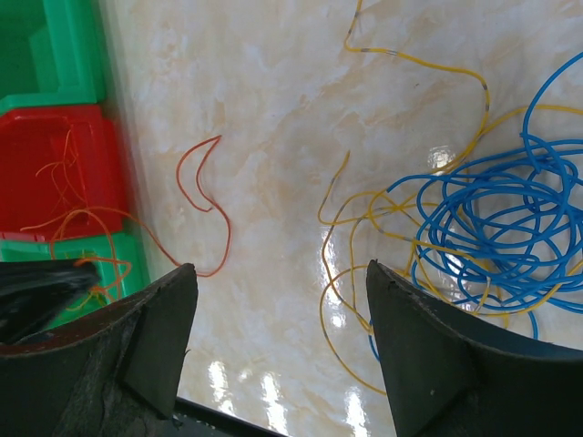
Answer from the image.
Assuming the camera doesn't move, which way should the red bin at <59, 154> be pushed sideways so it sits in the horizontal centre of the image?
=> Right.
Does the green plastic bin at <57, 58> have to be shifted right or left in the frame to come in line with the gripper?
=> Right.
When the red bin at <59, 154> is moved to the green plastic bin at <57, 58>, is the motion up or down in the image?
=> Up.
